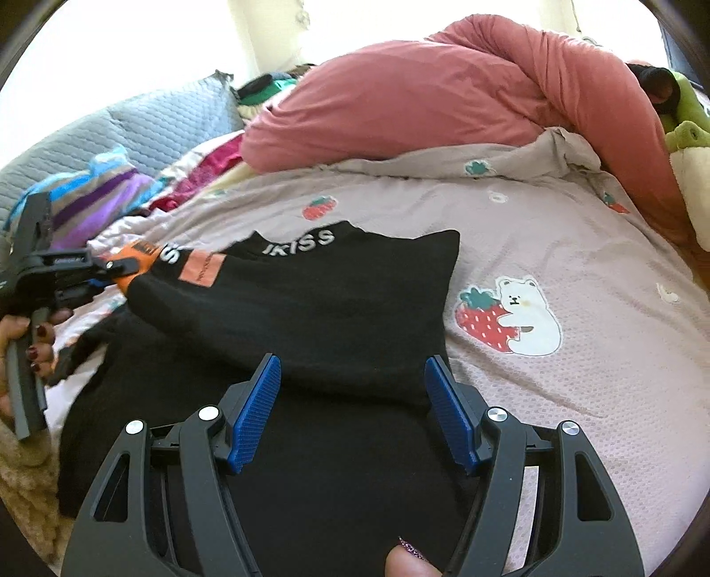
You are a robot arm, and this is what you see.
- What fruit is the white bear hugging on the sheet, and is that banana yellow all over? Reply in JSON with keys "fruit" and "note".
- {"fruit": "strawberry", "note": "it's not a banana, the bear is hugging a red strawberry with a green top"}
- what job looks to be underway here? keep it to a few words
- folding clothing on a bed
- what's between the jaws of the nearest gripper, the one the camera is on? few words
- nothing gripped, jaws are open
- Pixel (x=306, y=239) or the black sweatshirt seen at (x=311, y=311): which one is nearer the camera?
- the black sweatshirt seen at (x=311, y=311)
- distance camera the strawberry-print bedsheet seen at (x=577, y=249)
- 22.2 centimeters
